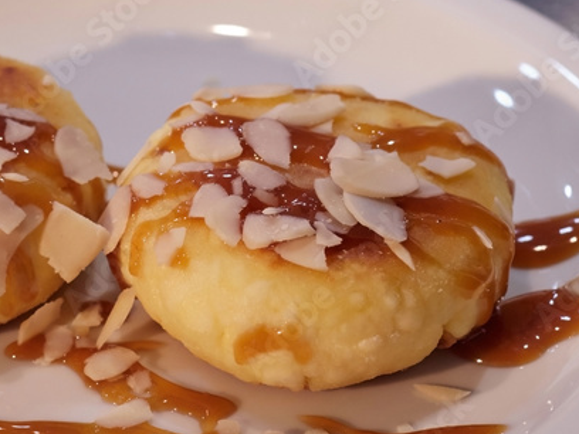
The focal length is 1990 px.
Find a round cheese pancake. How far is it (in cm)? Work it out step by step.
Location: (311, 234)
Opposite edges: (104, 223), (513, 243)
Size in pixels = √((513 - 104)² + (243 - 223)²) = 409 px
True size ≈ 6.8 cm
Distance from the camera = focal length × true size / size in pixels = 1990 × 6.8 / 409 = 33.1 cm
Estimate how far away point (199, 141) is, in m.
0.348
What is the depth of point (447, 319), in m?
0.329
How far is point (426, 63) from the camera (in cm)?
40.5
